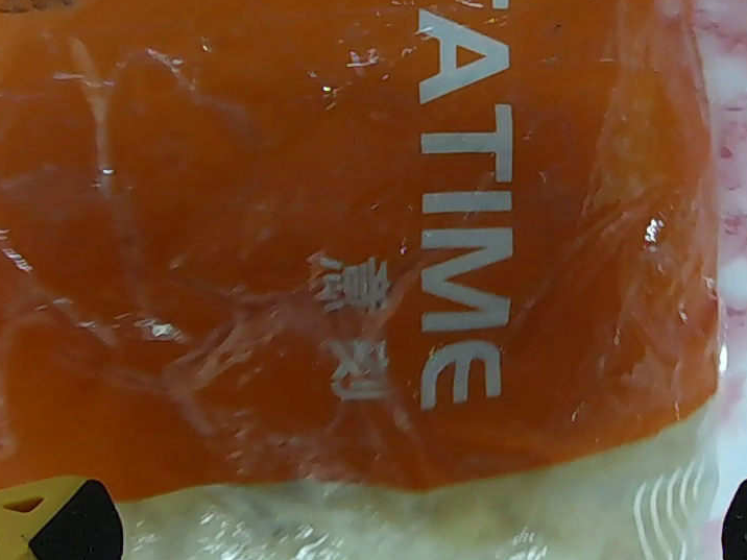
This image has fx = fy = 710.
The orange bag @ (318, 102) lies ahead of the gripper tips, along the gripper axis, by 4.5 cm.
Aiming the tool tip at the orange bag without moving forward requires 0.9 cm to the left and 4.3 cm up.
